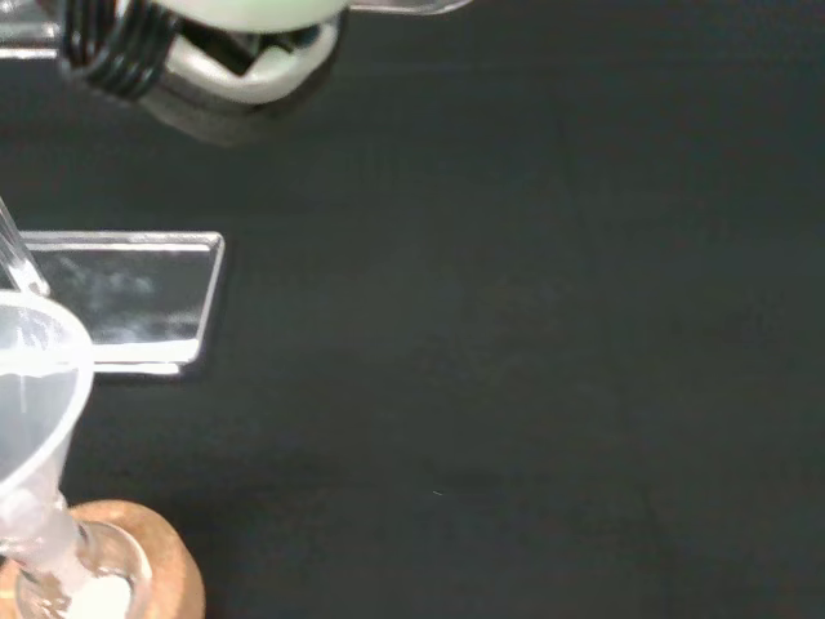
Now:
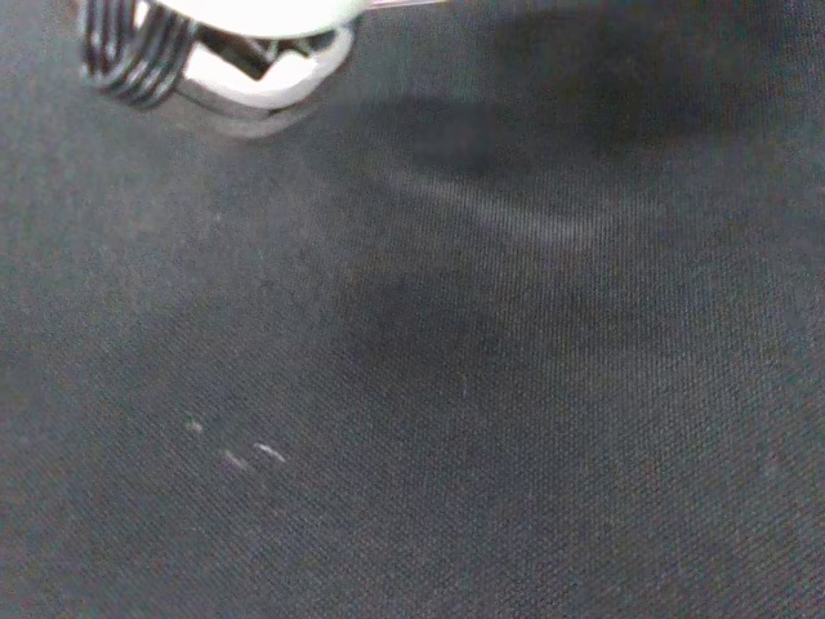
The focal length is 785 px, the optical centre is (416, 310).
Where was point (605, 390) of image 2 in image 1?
[555, 464]
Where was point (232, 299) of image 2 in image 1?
[411, 440]
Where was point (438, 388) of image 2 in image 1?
[498, 467]
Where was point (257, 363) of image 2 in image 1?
[427, 462]
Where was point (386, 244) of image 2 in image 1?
[467, 417]
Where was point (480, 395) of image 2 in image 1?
[513, 468]
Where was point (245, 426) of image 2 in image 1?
[428, 484]
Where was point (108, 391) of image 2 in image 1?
[370, 475]
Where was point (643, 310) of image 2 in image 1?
[564, 438]
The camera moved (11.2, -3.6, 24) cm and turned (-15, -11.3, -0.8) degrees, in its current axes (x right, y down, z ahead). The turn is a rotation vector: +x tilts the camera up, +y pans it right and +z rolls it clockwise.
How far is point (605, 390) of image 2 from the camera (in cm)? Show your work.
Same point in image 1: (555, 464)
Lens distortion: small
With the camera's turn undone = (555, 464) rotated by (15, 11.3, 0.8) degrees = (719, 262)
Disparity in y = 262 − 390 = -128 px
Pixels from centre = 262 − 310 = -48 px
Depth = (focal length × move down − pixels from centre × move ahead) / disparity = (785 × (-3.6) − (-48) × 24) / (-128) = (-2826 − (-1152)) / (-128) = -1674 / (-128) = 13.1 cm
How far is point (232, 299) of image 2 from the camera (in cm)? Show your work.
Same point in image 1: (411, 440)
Lens distortion: small
With the camera's turn undone = (411, 440) rotated by (15, 11.3, 0.8) degrees = (568, 234)
Disparity in x = 568 − 232 = 336 px
Pixels from centre = 568 − 416 = 152 px
Depth = (focal length × move right − pixels from centre × move ahead) / disparity = (785 × 11.2 − 152 × 24) / 336 = (8792 − 3648) / 336 = 5144 / 336 = 15.3 cm
